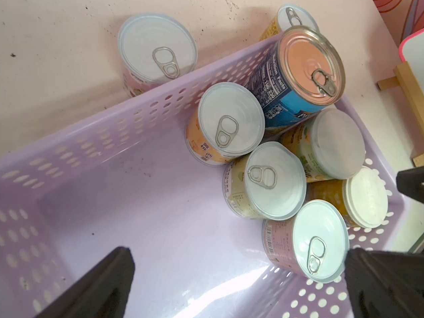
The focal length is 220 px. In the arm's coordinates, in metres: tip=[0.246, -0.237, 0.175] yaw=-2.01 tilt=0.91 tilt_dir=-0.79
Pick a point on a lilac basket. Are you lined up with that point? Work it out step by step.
Lilac basket: at (82, 151)
Going straight down, the gripper lands at: (175, 239)
Gap right in the image ≈ -0.088 m
Gap up in the image ≈ 0.066 m
Image right, in the arm's axes = (cos(yaw), sin(yaw)) = (cos(-2.01), sin(-2.01)) = (-0.425, -0.905)
Image up, in the arm's axes = (-sin(yaw), cos(yaw)) = (0.905, -0.425)
Move = gap right · image right + gap up · image up = -0.088 · (-0.425, -0.905) + 0.066 · (0.905, -0.425) = (0.097, 0.052) m
New position = tip + move = (0.246, -0.237) + (0.097, 0.052) = (0.343, -0.185) m
Distance to move = √(0.097² + 0.052²) = 0.110 m
Lined up (within 0.02 m)? 0.110 ≥ 0.02, so no
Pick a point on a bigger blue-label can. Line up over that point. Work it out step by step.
Bigger blue-label can: at (294, 86)
Going straight down, the gripper lands at: (175, 239)
Gap right in the image ≈ 0.080 m
Gap up in the image ≈ 0.128 m
Image right, in the arm's axes = (cos(yaw), sin(yaw)) = (cos(-2.01), sin(-2.01)) = (-0.425, -0.905)
Image up, in the arm's axes = (-sin(yaw), cos(yaw)) = (0.905, -0.425)
Move = gap right · image right + gap up · image up = 0.080 · (-0.425, -0.905) + 0.128 · (0.905, -0.425) = (0.082, -0.127) m
New position = tip + move = (0.246, -0.237) + (0.082, -0.127) = (0.328, -0.364) m
Distance to move = √(0.082² + (-0.127)²) = 0.151 m
Lined up to begin with (within 0.02 m)? 0.151 ≥ 0.02, so no
